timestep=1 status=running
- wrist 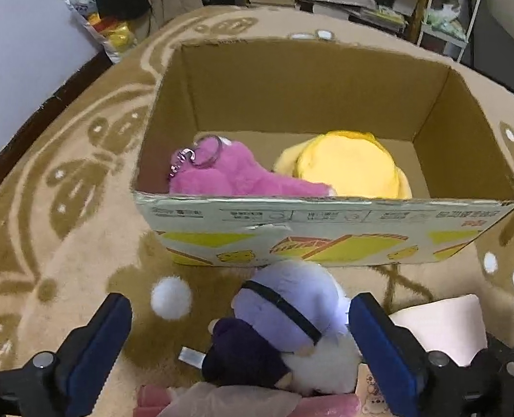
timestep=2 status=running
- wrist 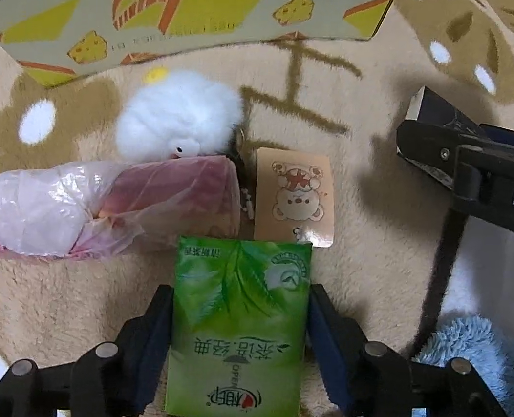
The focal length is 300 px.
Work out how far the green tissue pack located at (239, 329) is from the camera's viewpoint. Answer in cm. 10.2 centimeters
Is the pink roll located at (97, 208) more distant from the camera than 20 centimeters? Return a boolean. false
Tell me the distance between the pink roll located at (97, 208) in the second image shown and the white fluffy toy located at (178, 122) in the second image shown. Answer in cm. 4.6 centimeters
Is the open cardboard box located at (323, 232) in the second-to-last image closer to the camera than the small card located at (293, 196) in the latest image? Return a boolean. false
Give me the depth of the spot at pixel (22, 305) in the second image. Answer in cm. 12.8 centimeters
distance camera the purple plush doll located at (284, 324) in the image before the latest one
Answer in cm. 16.8 centimeters
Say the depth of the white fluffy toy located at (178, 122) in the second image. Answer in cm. 11.5 centimeters
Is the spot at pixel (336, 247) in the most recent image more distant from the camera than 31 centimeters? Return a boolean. false
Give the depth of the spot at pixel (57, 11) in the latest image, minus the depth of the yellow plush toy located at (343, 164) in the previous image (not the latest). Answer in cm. -12.4 centimeters
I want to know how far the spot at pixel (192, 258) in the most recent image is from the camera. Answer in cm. 10.9 centimeters
